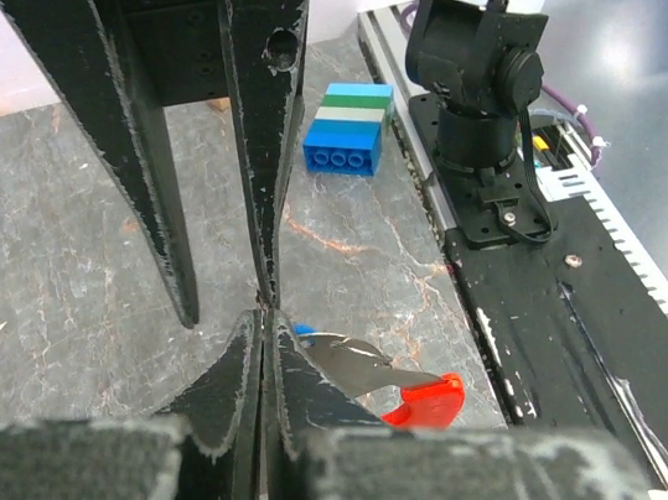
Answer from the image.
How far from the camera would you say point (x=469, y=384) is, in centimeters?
~35.7 centimeters
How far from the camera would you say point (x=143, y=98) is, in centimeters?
~13.5 centimeters
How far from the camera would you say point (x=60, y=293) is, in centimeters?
~44.0 centimeters
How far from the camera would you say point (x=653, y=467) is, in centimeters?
~31.6 centimeters
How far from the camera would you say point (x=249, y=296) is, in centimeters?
~42.0 centimeters
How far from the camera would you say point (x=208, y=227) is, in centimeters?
~47.4 centimeters
